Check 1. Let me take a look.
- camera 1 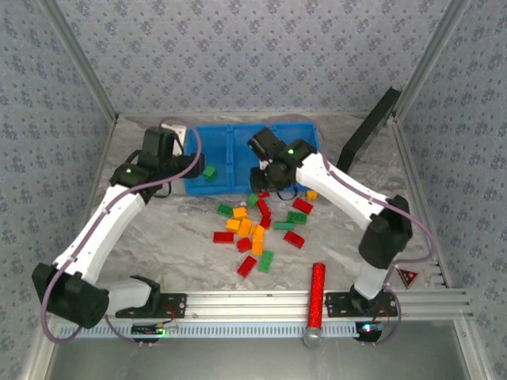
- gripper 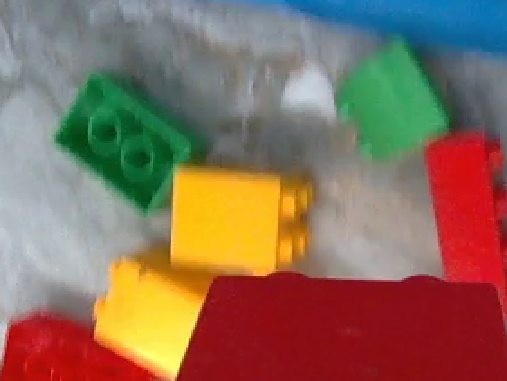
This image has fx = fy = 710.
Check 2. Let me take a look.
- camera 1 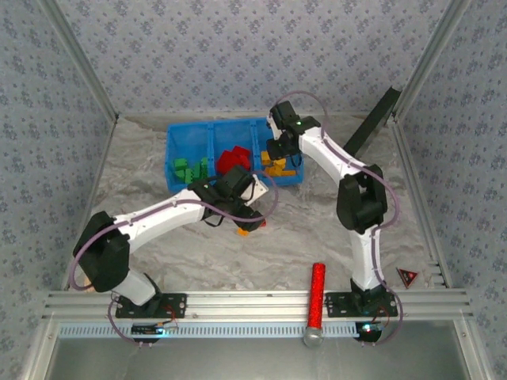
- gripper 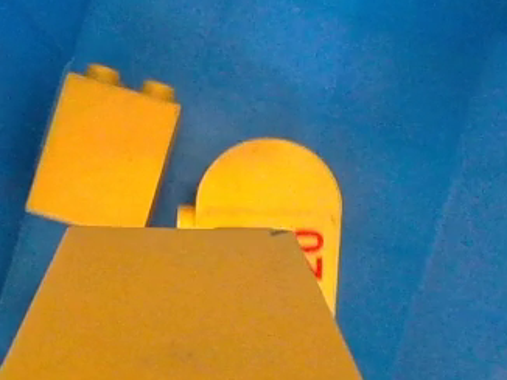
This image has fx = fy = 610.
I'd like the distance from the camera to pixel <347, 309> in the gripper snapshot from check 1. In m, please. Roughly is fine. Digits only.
0.07
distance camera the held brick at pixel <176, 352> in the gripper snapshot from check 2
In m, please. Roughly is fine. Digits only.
0.06
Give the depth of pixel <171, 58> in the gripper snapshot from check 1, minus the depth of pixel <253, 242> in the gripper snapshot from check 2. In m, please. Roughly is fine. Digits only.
0.19
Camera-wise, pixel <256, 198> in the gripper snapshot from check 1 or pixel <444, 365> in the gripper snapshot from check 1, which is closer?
pixel <444, 365> in the gripper snapshot from check 1
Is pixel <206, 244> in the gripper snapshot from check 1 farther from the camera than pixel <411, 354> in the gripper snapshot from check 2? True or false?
True.
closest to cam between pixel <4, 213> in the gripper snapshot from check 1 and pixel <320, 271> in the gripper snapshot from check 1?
pixel <320, 271> in the gripper snapshot from check 1
